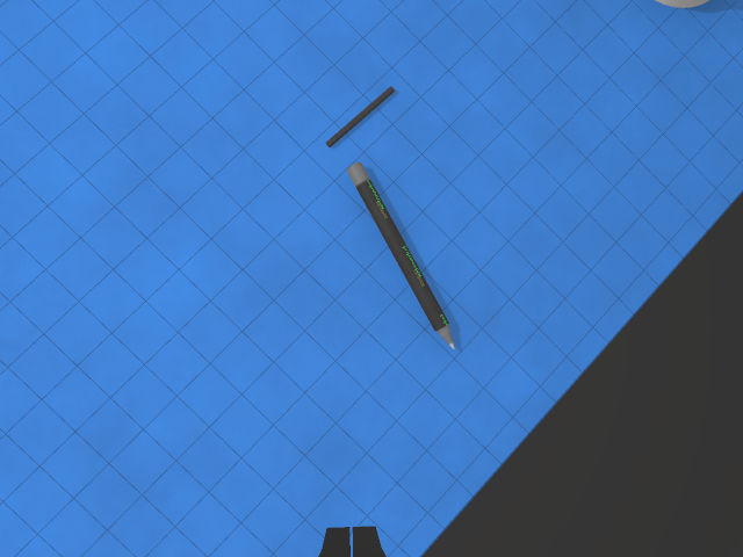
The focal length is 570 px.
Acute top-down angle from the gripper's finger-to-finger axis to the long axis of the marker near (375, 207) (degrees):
62°
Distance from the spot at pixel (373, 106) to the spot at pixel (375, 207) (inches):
2.8in
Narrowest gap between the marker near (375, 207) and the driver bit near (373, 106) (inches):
0.7in
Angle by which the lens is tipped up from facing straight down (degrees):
8°
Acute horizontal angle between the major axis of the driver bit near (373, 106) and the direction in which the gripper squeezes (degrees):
42°
